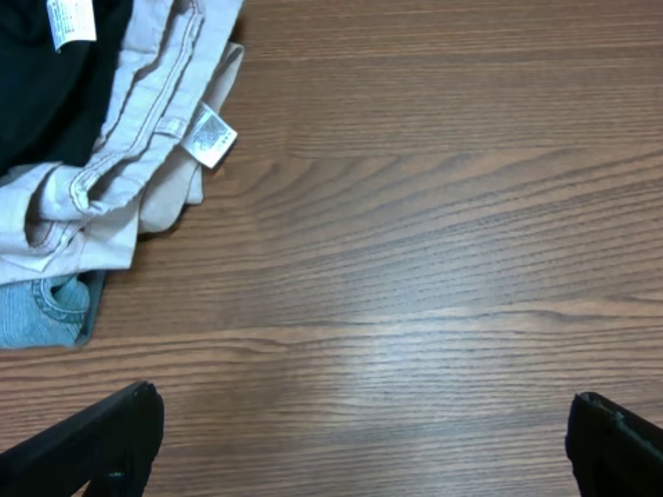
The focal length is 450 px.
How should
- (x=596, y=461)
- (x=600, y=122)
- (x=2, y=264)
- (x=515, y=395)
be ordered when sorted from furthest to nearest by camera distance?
(x=600, y=122), (x=515, y=395), (x=2, y=264), (x=596, y=461)

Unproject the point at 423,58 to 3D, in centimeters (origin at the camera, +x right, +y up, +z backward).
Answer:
(7.6, 15.7, -36.5)

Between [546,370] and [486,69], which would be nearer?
[546,370]

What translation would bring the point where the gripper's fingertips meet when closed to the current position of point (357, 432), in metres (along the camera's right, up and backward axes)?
(0.010, -0.086, -0.194)

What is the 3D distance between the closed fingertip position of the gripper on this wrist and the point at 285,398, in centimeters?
21.4

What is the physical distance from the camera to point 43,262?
0.863ft

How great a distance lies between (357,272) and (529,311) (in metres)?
0.13

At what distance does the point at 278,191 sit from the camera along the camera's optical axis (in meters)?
0.34

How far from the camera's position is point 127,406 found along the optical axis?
3.40 inches

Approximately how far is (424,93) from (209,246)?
20.5 cm

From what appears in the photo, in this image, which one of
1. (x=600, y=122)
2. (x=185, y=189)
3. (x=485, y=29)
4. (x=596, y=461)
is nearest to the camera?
(x=596, y=461)

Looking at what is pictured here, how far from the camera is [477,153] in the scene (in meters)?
0.34

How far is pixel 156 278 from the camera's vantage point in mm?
320

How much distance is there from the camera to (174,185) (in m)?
0.31

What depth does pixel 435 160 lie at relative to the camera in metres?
0.34

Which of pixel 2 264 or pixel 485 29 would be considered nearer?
pixel 2 264

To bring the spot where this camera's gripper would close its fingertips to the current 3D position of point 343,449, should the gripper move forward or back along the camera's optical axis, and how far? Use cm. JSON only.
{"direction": "forward", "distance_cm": 19.2}

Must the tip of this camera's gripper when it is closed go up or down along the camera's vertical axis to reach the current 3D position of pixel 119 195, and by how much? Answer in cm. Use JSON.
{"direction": "up", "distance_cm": 6.5}

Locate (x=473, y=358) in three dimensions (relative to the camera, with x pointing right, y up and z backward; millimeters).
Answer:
(97, -75, -300)

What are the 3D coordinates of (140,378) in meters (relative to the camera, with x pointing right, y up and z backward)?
(-0.124, -0.085, -0.302)

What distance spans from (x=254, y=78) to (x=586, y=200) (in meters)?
0.28

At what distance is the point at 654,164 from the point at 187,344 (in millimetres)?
378

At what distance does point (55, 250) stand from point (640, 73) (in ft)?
1.49

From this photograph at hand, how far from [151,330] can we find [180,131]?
133mm

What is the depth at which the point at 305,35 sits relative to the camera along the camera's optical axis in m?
0.37

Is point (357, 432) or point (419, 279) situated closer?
point (357, 432)

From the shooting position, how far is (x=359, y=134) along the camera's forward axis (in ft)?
1.14
